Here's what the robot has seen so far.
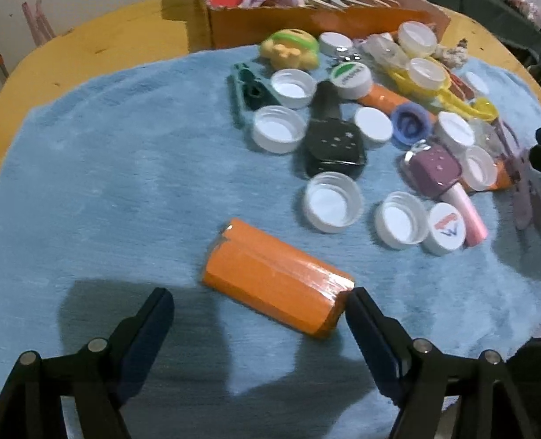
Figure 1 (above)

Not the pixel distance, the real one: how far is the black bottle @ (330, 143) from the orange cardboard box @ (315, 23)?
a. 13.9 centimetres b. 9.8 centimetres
a
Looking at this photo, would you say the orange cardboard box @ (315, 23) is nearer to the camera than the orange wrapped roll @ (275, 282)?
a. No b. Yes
a
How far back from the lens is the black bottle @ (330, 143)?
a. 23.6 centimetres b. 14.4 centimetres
b
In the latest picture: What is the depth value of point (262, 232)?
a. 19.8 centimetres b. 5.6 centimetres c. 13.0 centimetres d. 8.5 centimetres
c
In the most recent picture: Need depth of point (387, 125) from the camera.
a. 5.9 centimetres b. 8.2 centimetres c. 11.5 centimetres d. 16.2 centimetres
d
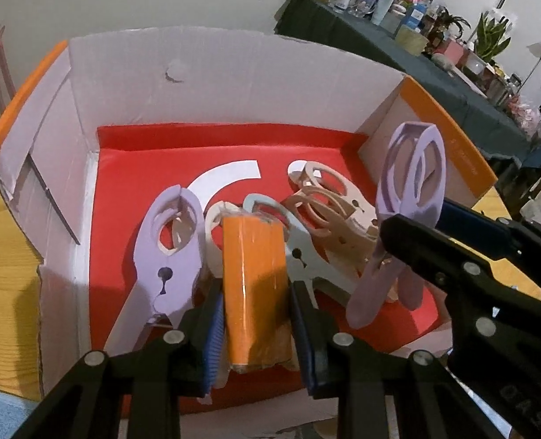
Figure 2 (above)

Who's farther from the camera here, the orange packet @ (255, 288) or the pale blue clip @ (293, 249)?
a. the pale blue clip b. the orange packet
a
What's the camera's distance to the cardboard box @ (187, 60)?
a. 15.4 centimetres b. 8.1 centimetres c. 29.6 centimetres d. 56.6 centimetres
a
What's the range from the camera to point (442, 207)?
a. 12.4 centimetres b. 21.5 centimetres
a
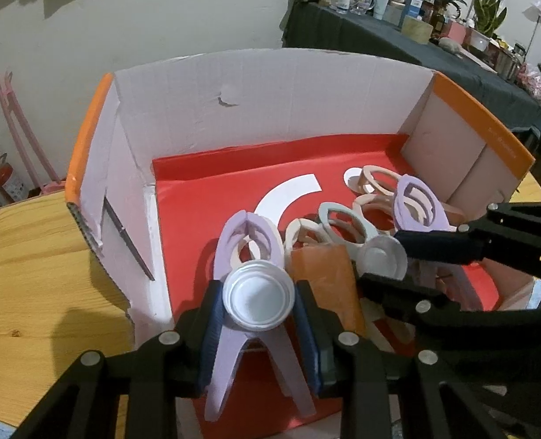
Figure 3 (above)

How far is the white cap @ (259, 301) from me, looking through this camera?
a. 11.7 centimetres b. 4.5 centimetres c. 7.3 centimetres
a
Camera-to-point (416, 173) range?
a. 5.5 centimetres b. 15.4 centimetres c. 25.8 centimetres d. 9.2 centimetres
c
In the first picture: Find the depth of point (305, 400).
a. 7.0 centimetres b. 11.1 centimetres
b
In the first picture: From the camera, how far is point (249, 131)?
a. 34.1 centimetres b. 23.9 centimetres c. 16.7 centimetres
c
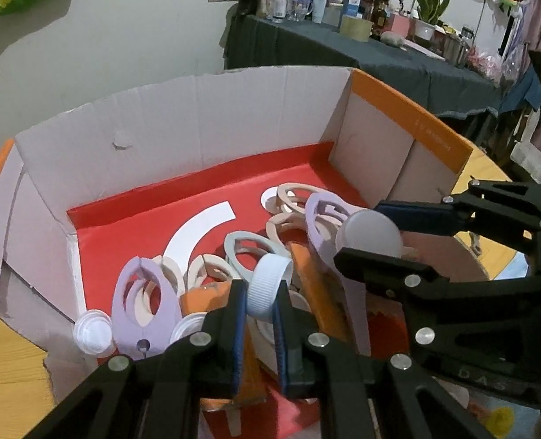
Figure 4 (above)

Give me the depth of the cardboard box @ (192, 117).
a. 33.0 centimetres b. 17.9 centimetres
b
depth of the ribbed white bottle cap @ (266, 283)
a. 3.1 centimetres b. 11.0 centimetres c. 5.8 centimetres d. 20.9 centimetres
b
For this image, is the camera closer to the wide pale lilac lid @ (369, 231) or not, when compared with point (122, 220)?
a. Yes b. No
a
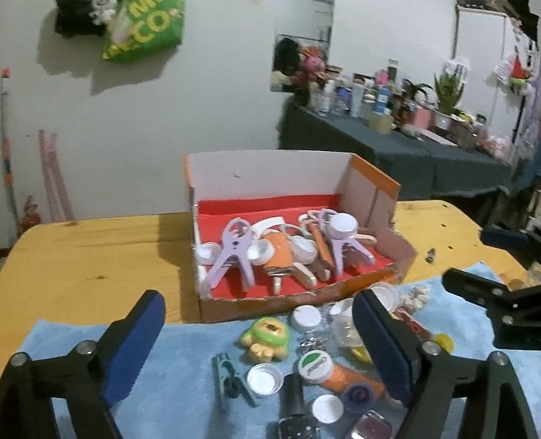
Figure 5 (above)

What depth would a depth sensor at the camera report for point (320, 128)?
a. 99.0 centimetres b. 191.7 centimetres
a
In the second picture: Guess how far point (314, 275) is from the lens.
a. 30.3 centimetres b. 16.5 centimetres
b
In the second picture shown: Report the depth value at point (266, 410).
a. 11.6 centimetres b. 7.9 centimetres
a
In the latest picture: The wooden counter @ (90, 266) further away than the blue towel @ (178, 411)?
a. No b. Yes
b
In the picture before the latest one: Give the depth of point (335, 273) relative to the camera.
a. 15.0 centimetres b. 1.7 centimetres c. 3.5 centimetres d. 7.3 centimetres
a
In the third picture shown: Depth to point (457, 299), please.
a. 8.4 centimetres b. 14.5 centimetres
b
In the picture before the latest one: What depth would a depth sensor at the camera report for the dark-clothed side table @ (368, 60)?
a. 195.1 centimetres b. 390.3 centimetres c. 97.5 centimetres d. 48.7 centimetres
d
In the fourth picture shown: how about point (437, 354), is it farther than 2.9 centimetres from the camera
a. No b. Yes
b
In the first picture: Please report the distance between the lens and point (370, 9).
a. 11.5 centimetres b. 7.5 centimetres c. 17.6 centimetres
c
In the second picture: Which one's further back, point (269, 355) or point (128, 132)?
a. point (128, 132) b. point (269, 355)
a
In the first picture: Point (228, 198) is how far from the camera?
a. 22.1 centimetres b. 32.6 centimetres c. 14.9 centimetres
c
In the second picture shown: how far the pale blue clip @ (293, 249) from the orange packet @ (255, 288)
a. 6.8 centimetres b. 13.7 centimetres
a
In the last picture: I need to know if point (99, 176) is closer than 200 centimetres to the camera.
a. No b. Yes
b
